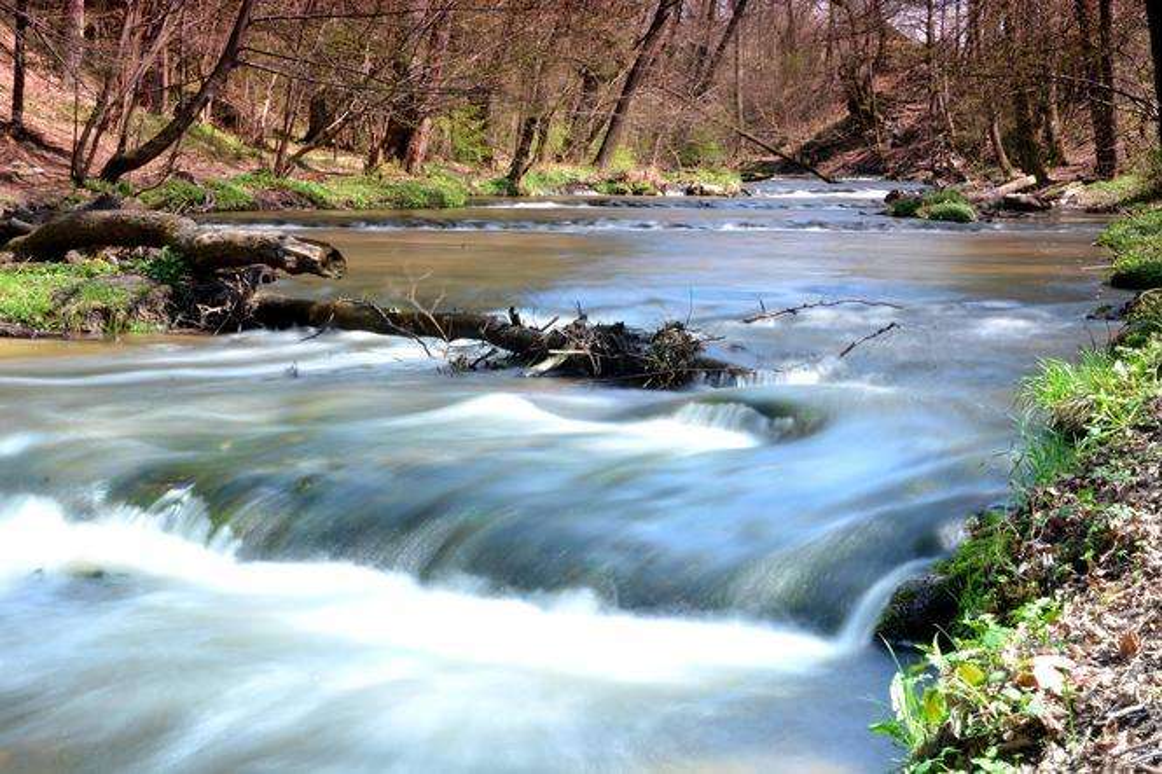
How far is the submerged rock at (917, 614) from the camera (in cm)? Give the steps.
Edges: (883, 612), (958, 612)
Actual span: about 26.7 cm
Span in the image = 958 - 883 = 75 px
Focal length: about 1290 px
Distance from the camera = focal length * actual span / span in the image = 1290 * 26.7 / 75 = 459.2 cm
